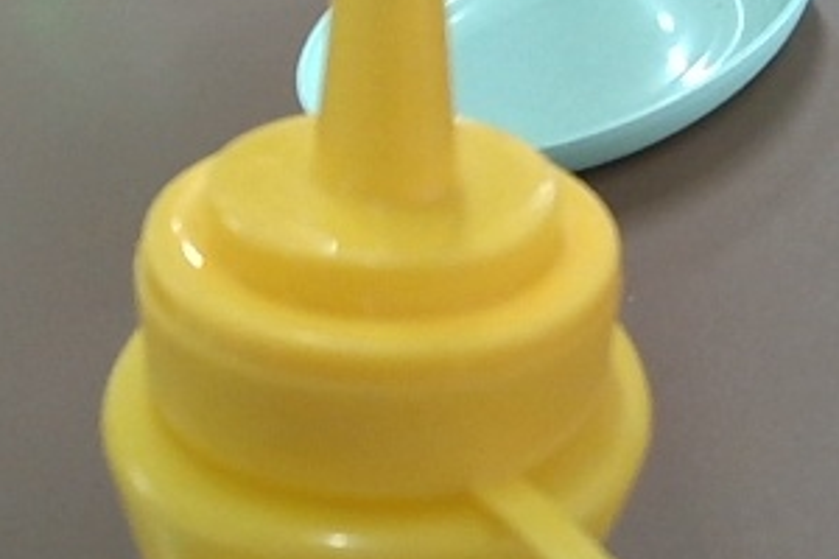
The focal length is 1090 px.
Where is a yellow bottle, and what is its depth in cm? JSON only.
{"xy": [381, 336], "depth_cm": 7.3}
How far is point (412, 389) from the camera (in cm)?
7.2
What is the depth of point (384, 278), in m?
0.073
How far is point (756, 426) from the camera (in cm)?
26.4
